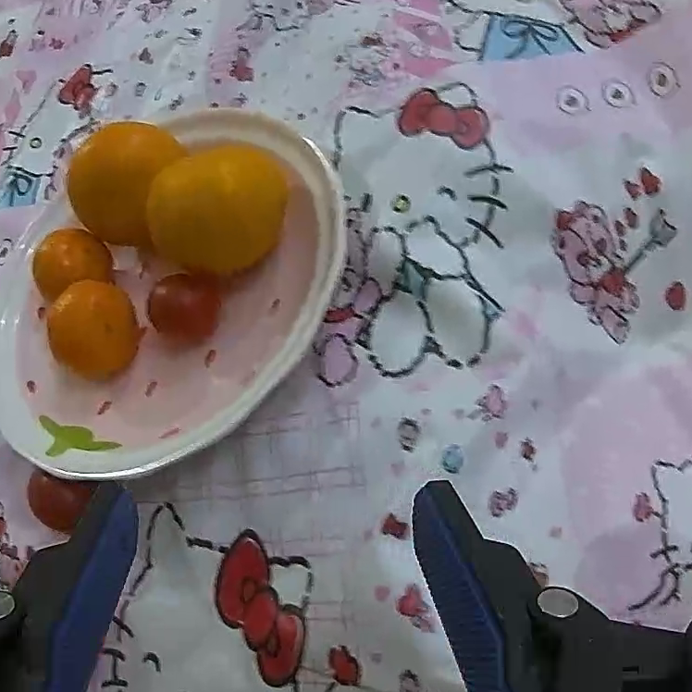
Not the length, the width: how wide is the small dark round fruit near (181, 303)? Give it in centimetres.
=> 3.2 cm
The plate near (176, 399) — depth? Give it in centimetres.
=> 24.6 cm
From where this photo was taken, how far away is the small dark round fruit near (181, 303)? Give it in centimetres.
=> 23.9 cm
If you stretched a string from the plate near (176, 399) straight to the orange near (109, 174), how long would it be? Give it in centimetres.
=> 11.1 cm
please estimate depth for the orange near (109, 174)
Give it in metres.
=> 0.255 m
